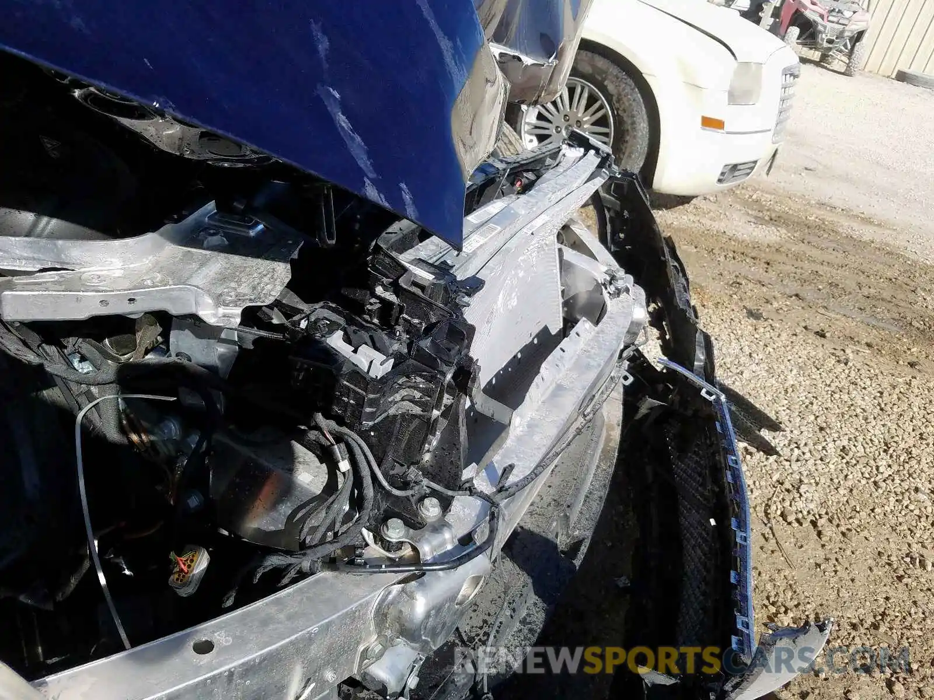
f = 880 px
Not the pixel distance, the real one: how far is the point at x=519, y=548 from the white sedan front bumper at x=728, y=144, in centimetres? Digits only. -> 271.0
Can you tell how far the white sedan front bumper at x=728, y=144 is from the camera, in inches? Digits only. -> 167.6
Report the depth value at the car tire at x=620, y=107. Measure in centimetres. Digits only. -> 432.6
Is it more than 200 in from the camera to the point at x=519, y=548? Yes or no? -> No.
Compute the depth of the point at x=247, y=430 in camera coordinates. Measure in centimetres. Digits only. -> 197.0
